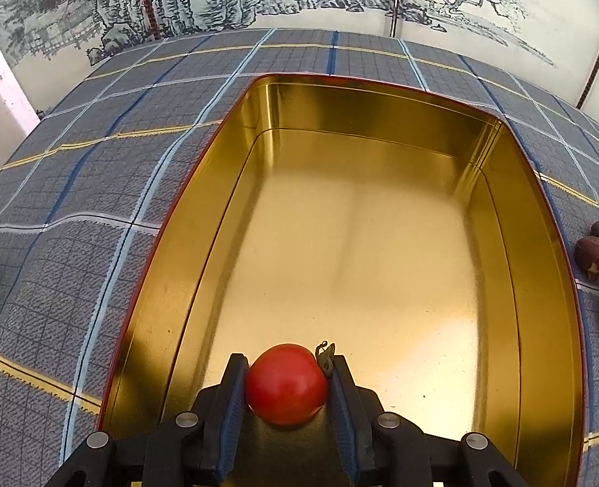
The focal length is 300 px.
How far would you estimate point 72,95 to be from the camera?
0.340 meters

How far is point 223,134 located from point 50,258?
0.134m

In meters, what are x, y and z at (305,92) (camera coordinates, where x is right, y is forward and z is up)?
(0.005, 0.187, 0.104)

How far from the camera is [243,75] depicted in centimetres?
29.0

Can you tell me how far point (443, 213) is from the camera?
0.174m

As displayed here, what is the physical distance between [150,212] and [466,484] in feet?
0.661

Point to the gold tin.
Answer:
[548, 267]

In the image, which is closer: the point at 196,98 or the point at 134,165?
the point at 134,165

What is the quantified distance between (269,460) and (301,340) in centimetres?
5.6

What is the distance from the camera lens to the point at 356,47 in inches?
13.78

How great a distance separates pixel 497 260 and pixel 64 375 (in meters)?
0.262

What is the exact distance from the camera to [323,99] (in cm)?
19.1

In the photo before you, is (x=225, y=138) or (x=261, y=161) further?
(x=261, y=161)

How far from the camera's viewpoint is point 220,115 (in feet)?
0.780

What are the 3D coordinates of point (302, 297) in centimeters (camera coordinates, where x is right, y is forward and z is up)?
(0.2, 14.3, -2.6)

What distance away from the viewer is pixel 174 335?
0.393 feet

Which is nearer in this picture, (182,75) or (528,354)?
(528,354)

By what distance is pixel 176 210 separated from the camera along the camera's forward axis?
0.112 m
